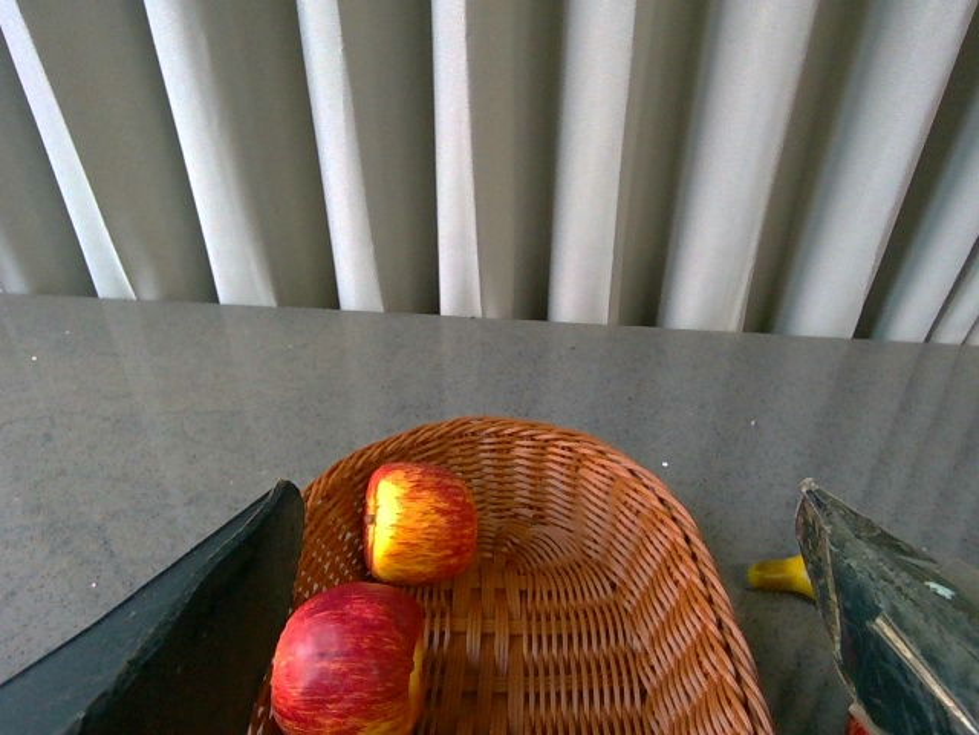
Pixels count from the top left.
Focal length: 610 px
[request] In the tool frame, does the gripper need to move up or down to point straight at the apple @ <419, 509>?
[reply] down
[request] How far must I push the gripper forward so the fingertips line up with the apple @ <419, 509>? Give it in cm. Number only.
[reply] 16.3
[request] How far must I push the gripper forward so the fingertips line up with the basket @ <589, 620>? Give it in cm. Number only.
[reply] 14.3
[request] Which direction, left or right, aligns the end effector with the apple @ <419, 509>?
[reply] left
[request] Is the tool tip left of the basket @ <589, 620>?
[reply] Yes.
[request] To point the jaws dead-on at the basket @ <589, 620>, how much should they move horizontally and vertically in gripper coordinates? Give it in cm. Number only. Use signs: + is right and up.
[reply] [4.7, -21.0]
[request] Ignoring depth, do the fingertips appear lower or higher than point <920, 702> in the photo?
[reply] Higher.
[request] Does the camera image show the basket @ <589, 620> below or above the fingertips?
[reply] Below.
